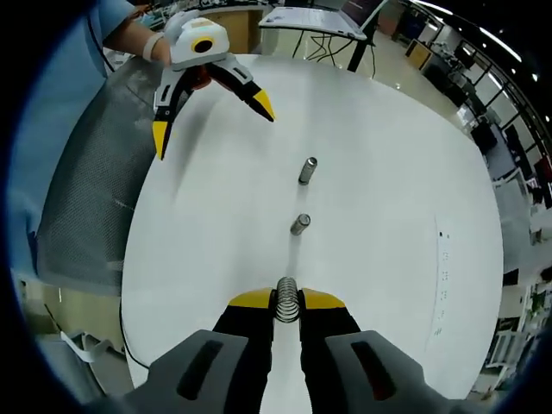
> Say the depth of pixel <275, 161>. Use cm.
I'd say 28.0 cm.
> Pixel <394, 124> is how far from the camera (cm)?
Close to 35.5 cm.
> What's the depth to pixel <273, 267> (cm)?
It's 23.1 cm away.
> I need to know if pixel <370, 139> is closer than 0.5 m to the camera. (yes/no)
yes
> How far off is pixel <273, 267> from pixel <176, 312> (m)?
Just about 0.157 m.
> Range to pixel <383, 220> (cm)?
Maybe 27.0 cm.
